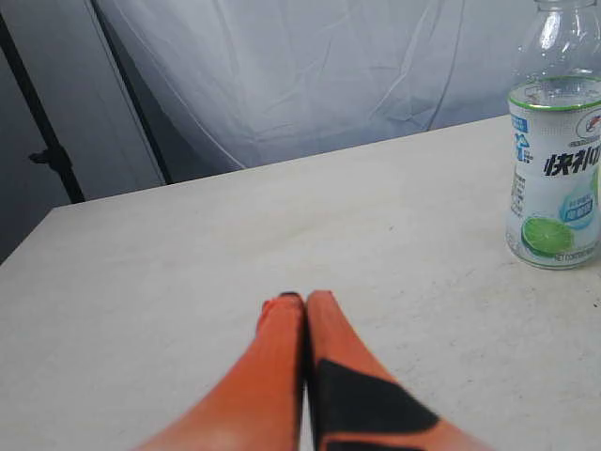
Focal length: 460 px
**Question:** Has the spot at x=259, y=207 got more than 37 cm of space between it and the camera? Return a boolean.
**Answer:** true

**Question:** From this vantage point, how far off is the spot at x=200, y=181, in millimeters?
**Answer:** approximately 725 mm

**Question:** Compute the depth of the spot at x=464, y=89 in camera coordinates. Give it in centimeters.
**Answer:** approximately 77.9 cm

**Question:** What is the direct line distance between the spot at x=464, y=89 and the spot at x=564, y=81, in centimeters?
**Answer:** approximately 47.9 cm

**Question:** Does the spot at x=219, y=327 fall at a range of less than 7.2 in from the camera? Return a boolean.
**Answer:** false

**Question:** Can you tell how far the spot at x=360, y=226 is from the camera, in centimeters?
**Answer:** approximately 52.1 cm

